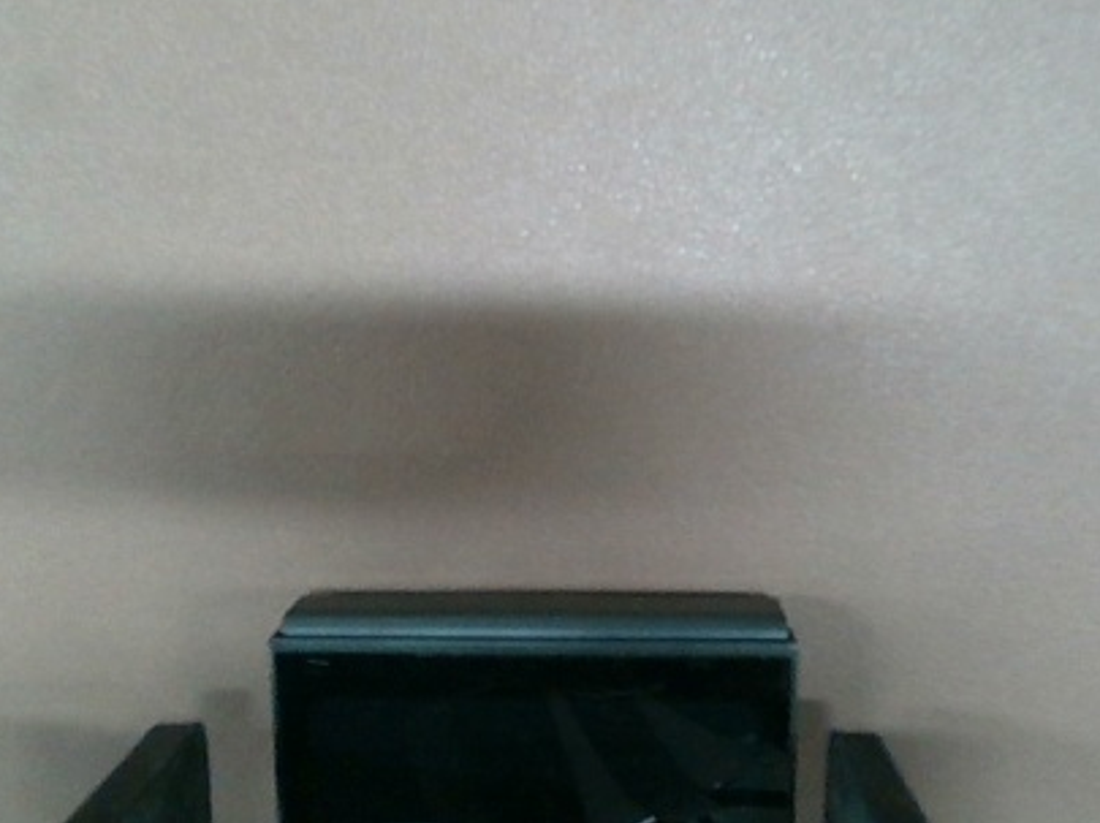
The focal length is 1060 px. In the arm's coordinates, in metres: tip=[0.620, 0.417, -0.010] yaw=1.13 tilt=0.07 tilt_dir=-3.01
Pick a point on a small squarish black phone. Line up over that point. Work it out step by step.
Small squarish black phone: at (536, 802)
Going straight down, the gripper lands at: (526, 753)
Offset right in the image ~ 0.003 m
Offset up in the image ~ 0.003 m
Image right, in the arm's axes = (cos(yaw), sin(yaw)) = (cos(1.13), sin(1.13)) = (0.427, 0.904)
Image up, in the arm's axes = (-sin(yaw), cos(yaw)) = (-0.904, 0.427)
Move = offset right * image right + offset up * image up = 0.003 * (0.427, 0.904) + 0.003 * (-0.904, 0.427) = (-0.001, 0.004) m
New position = tip + move = (0.620, 0.417) + (-0.001, 0.004) = (0.619, 0.421) m
Length of the move = sqrt((-0.001)**2 + 0.004**2) = 0.004 m
Already lined up (within 0.02 m)? 0.004 < 0.02, so yes
